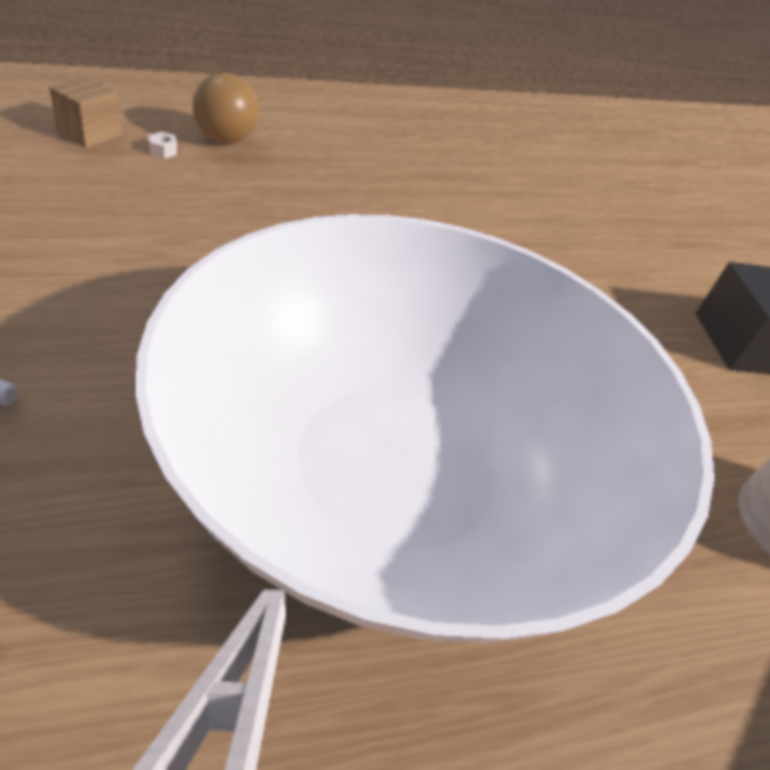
How far would my fingertips travel in a straight line to get to the ball at (225, 107) in centimetres? Answer: About 38.3 centimeters straight-line.
How should I move — left/right, up/down — so the gripper aims at the nut at (163, 145) in centimetres? Answer: You'd go 15.6 centimeters left and 10.4 centimeters up.
What's the forward offset of the cube at (87, 111) from the fingertips along the tool axis in centimetres? Answer: It's 32.8 centimeters.
how much distance between gripper fingers and the bowl at (424, 428)
Measure in centimetres. Answer: Around 16.9 centimeters to the bowl at (424, 428).
Which direction along the image's vertical axis must the gripper shift to point at the cube at (87, 111)? Answer: Shift up.
